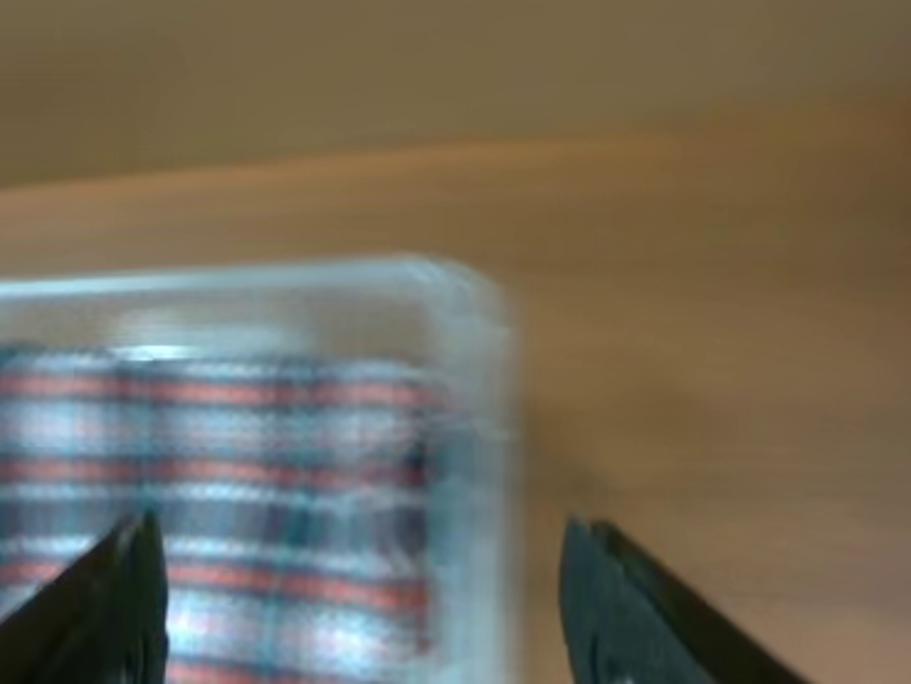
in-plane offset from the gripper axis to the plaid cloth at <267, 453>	5.2 centimetres left, 15.5 centimetres down.
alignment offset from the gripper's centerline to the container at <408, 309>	1.0 centimetres right, 9.5 centimetres down.
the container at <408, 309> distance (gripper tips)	25.4 centimetres.
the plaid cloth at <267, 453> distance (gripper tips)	27.0 centimetres.
